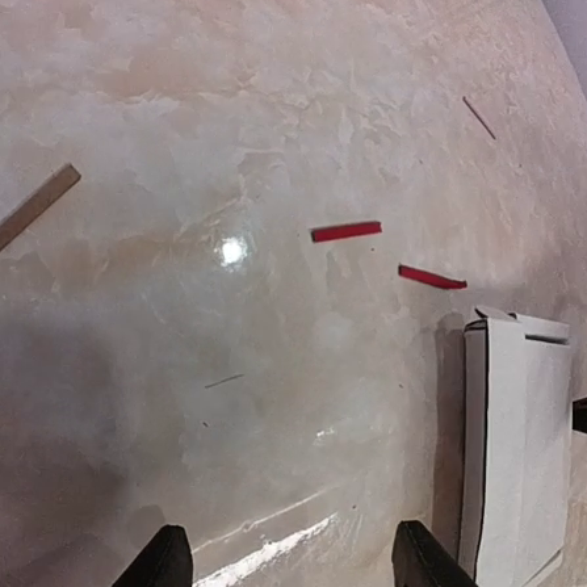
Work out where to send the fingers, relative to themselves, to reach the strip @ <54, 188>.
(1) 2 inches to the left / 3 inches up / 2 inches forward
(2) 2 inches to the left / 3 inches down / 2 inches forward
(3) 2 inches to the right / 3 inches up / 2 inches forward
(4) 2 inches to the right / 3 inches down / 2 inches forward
1

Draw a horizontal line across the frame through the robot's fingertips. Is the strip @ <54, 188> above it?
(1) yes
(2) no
1

